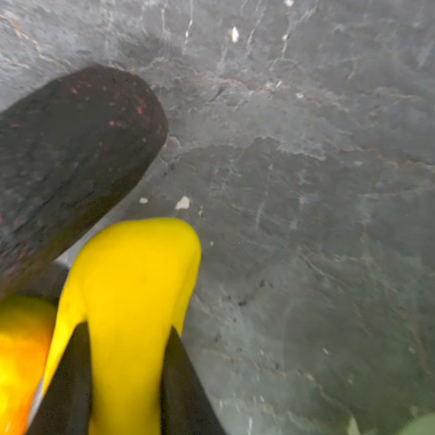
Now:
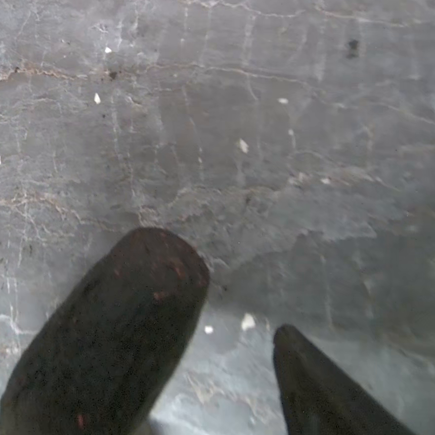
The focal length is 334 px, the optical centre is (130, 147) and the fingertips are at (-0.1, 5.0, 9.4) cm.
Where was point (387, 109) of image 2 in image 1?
[379, 47]
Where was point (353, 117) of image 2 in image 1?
[347, 44]
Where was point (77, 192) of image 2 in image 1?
[44, 22]
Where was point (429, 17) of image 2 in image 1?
out of view
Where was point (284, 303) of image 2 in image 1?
[222, 196]
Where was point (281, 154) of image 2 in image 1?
[268, 56]
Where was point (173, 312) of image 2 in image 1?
[124, 146]
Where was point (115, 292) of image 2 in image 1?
[67, 108]
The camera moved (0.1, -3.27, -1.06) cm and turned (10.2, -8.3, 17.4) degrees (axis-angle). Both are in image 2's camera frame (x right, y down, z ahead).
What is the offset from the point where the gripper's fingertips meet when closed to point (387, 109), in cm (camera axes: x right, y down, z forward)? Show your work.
In image 1: (379, 47)
Lens distortion: small
With the camera's turn undone = (379, 47) rotated by (-10.2, 8.3, -17.4) degrees = (408, 20)
Parallax in y = 20 - 109 = -89 px
Pixels from centre = 20 - 147 = -127 px
Depth = (focal length * move down - pixels from centre * move ahead) / parallax = (334 * (-3.27) - (-127) * (-1.06)) / (-89) = (-1092.18 - 134.62) / (-89) = -1226.8 / (-89) = 13.8 cm
Right of the camera = (x - centre x) * depth / focal length = (387 - 130) * 13.8 / 334 = 10.6 cm
Down from the camera = (y - centre y) * depth / focal length = (109 - 147) * 13.8 / 334 = -1.6 cm
From the fingertips = (right, down, depth) - fingertips = (10.6, -1.6, 13.8) - (-0.1, 5.0, 9.4) = (10.7, -6.6, 4.4) cm
Would the fingertips close on that exact spot? no
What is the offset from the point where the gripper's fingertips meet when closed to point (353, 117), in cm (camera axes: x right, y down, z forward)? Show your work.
In image 1: (347, 44)
Lens distortion: small
With the camera's turn undone = (347, 44) rotated by (-10.2, 8.3, -17.4) degrees = (372, 29)
Parallax in y = 29 - 117 = -88 px
Pixels from centre = 29 - 147 = -118 px
Depth = (focal length * move down - pixels from centre * move ahead) / parallax = (334 * (-3.27) - (-118) * (-1.06)) / (-88) = (-1092.18 - 125.08) / (-88) = -1217.26 / (-88) = 13.8 cm
Right of the camera = (x - centre x) * depth / focal length = (353 - 130) * 13.8 / 334 = 9.2 cm
Down from the camera = (y - centre y) * depth / focal length = (117 - 147) * 13.8 / 334 = -1.2 cm
From the fingertips = (right, down, depth) - fingertips = (9.2, -1.2, 13.8) - (-0.1, 5.0, 9.4) = (9.3, -6.2, 4.4) cm
Would the fingertips close on that exact spot? no
